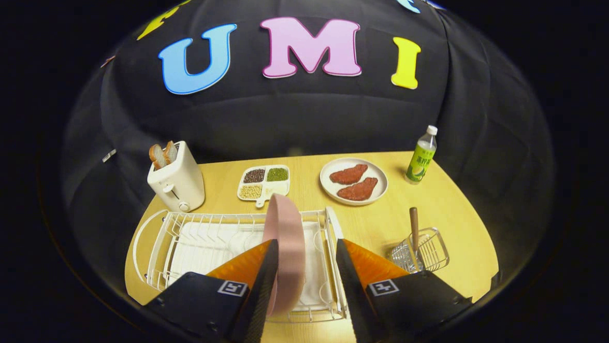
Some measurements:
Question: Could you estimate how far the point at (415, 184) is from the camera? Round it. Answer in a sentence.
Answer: It's about 45 centimeters away.

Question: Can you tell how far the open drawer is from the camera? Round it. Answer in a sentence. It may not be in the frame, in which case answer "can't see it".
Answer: can't see it

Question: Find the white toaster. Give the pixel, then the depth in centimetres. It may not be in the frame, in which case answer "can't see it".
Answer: (177, 181), 34 centimeters

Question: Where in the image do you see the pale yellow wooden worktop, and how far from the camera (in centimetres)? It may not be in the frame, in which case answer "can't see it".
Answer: (440, 205), 37 centimeters

